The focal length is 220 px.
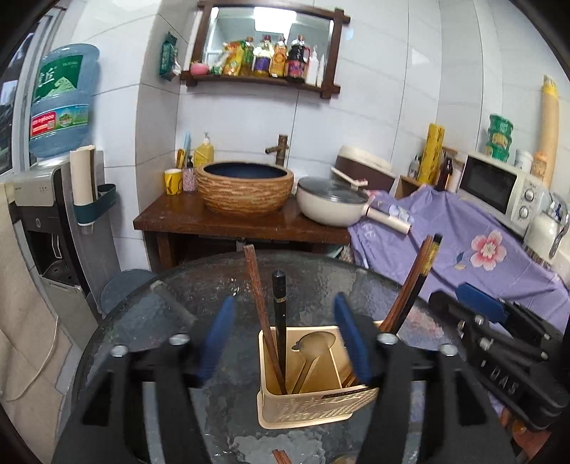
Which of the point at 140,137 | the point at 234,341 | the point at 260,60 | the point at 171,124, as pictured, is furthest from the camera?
the point at 171,124

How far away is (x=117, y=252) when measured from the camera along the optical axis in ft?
2.474

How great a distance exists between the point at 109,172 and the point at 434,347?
1113 millimetres

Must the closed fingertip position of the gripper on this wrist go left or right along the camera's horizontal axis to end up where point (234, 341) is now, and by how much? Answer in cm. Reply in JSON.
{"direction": "left", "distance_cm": 8.5}

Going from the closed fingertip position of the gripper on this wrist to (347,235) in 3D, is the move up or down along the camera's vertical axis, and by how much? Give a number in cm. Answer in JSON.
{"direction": "up", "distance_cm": 5.3}

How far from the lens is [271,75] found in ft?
2.547

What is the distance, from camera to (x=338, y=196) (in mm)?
728

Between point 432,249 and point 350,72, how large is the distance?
1.121 meters

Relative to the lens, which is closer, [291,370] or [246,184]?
[291,370]

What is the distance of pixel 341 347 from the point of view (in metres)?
0.215

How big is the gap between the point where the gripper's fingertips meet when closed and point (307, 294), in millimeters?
352

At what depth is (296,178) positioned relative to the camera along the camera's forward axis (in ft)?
3.643

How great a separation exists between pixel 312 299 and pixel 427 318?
0.970ft

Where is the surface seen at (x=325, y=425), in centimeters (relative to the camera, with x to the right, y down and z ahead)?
(5.6, 25.6, 21.7)

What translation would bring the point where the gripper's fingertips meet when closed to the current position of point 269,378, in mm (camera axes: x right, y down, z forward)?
(-14, 95, 45)

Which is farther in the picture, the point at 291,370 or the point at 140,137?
the point at 140,137

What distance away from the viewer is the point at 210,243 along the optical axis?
1075mm

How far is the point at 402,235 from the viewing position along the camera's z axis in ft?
2.377

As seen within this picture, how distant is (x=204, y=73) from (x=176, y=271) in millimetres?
862

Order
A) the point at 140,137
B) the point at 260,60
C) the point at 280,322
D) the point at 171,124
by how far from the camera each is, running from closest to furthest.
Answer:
the point at 280,322 < the point at 140,137 < the point at 260,60 < the point at 171,124

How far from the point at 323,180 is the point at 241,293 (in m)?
0.611

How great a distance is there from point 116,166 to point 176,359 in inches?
33.02

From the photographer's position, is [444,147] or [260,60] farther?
[444,147]

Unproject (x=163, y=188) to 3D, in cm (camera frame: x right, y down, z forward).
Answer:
(-56.0, -23.6, 88.1)

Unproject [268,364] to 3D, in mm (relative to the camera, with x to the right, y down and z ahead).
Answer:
(-14, 112, 174)

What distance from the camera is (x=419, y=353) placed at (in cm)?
6.7

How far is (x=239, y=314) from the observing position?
390mm
